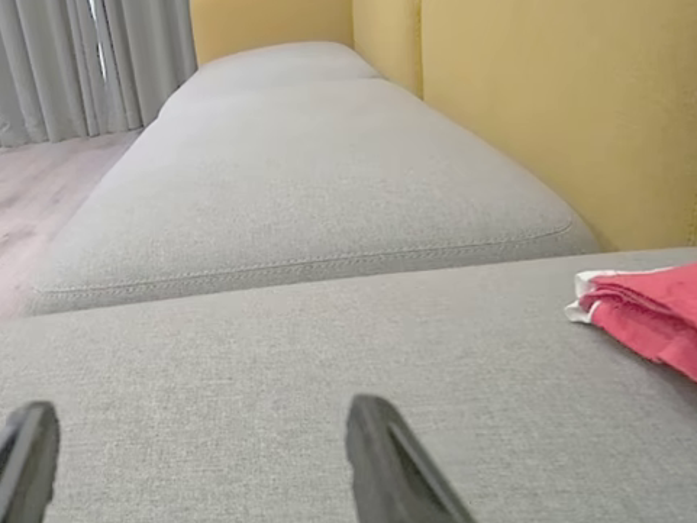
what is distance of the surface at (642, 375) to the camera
around 13.6 in
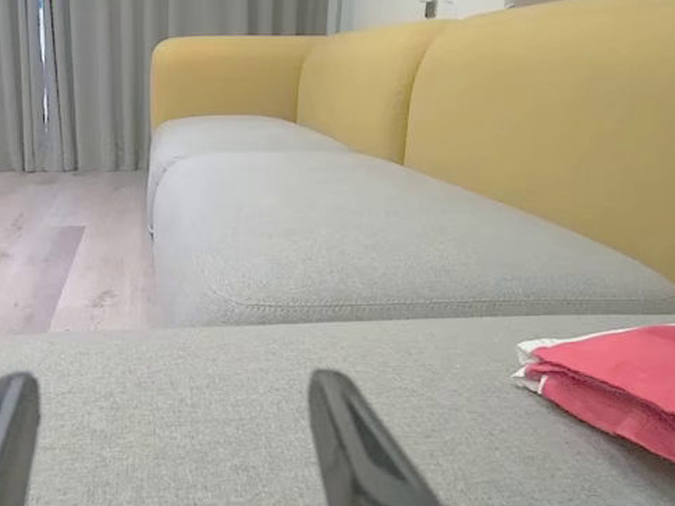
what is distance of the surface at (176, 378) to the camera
around 15.5 in
